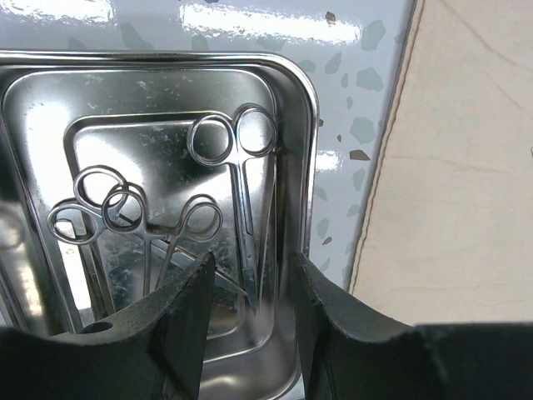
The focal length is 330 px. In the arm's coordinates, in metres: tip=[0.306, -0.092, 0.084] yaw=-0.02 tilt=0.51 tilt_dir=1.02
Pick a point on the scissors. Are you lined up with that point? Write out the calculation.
Scissors: at (236, 154)
Where the gripper would land: (228, 198)
Offset right in the image ~ 0.006 m
Offset up in the image ~ 0.029 m
Image right, in the arm's axes = (cos(yaw), sin(yaw)) = (cos(-0.02), sin(-0.02)) = (1.000, -0.020)
Image up, in the arm's axes = (-sin(yaw), cos(yaw)) = (0.020, 1.000)
Move = offset right * image right + offset up * image up = 0.006 * (1.000, -0.020) + 0.029 * (0.020, 1.000) = (0.007, 0.029) m
Goal = tip + move = (0.306, -0.092) + (0.007, 0.029) = (0.313, -0.063) m
Length of the move = sqrt(0.007**2 + 0.029**2) = 0.030 m
Lined up (within 0.02 m)? 0.030 >= 0.02, so no
